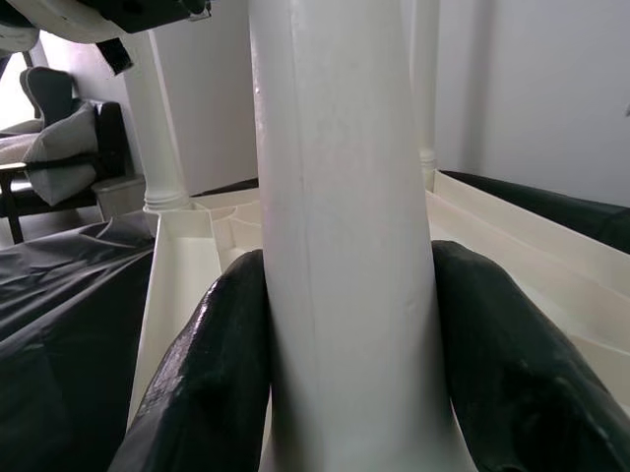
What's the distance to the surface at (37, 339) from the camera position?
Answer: Approx. 274 mm
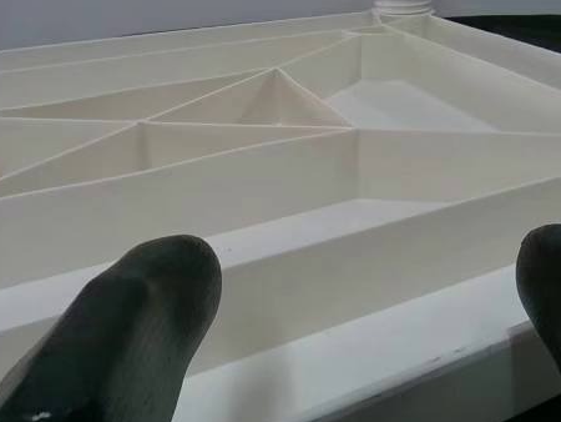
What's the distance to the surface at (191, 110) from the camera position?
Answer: Approx. 239 mm
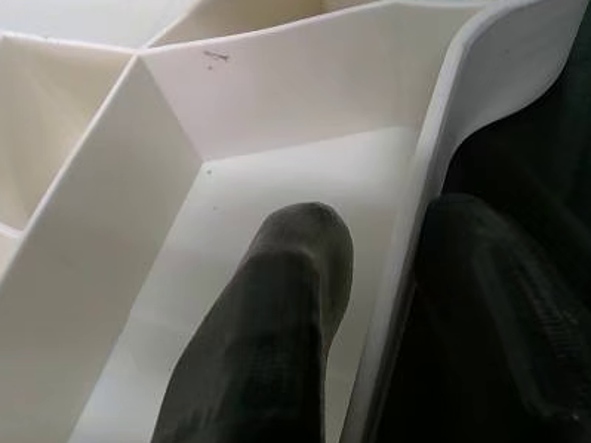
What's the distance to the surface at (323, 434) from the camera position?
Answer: Approx. 63 mm
